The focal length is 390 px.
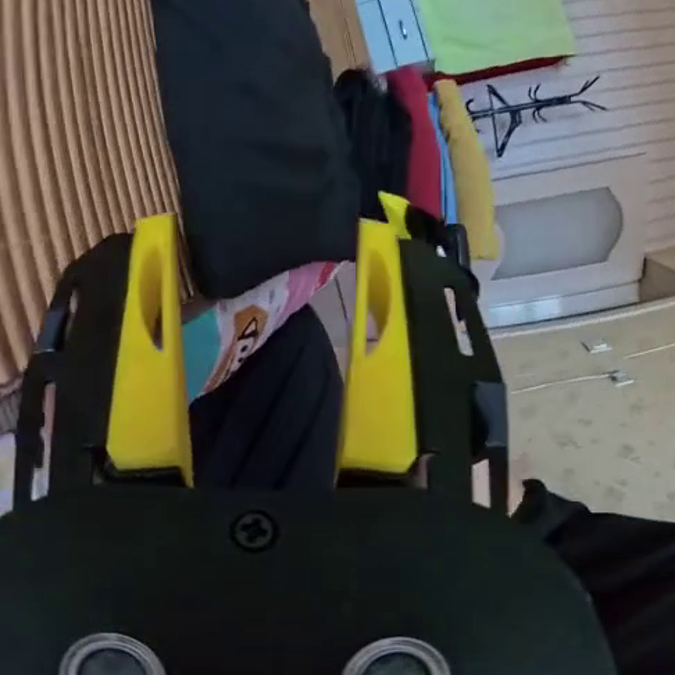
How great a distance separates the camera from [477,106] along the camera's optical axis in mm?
1956

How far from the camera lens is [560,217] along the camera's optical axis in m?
2.12

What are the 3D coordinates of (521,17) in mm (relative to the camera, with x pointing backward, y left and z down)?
(-1565, -1119, -1645)

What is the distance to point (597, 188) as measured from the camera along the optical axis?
1990 mm

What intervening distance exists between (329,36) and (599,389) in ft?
4.22

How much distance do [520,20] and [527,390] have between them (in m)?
1.91

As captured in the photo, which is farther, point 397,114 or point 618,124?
point 618,124

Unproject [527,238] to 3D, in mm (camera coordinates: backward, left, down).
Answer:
(-2224, -1171, -537)

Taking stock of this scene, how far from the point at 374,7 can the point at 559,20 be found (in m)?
1.09

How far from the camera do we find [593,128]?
193.7 centimetres

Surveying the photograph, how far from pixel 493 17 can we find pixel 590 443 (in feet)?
6.85

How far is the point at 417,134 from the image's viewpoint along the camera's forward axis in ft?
1.90

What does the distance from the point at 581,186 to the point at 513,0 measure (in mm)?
1143

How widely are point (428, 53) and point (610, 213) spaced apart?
4.834 feet

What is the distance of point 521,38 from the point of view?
1.62m

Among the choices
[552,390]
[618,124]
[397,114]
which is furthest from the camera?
[618,124]

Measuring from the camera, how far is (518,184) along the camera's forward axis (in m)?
2.07

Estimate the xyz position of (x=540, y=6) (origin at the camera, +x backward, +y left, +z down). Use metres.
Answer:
(-1.514, -1.250, -1.704)

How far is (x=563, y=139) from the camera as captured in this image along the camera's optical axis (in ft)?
6.53

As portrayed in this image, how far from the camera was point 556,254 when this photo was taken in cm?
224.0

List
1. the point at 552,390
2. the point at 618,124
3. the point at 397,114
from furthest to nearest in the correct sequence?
the point at 618,124 → the point at 552,390 → the point at 397,114

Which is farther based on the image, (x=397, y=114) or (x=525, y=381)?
(x=525, y=381)
